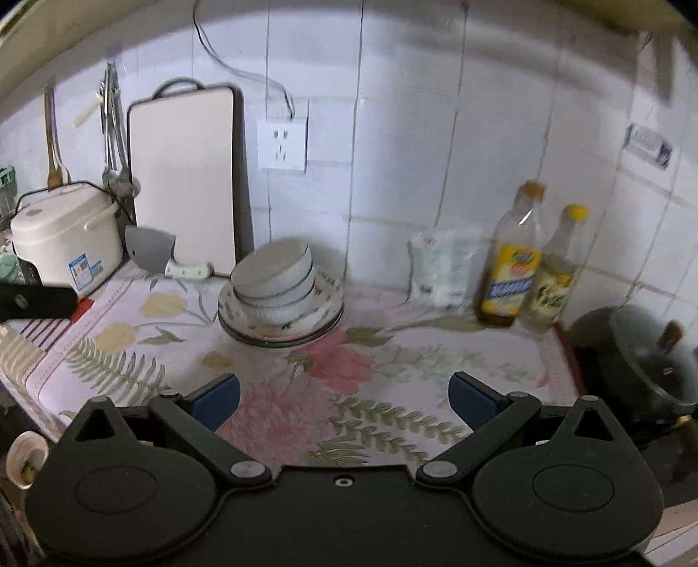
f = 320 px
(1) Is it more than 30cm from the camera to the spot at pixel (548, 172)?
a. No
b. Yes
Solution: b
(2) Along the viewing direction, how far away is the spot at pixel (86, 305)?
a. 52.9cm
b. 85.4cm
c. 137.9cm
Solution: a
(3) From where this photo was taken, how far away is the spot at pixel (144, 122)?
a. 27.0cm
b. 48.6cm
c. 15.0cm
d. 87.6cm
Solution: b
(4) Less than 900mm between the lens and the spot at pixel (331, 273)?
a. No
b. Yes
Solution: b
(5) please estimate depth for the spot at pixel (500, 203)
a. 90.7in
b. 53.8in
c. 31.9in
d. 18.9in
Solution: d
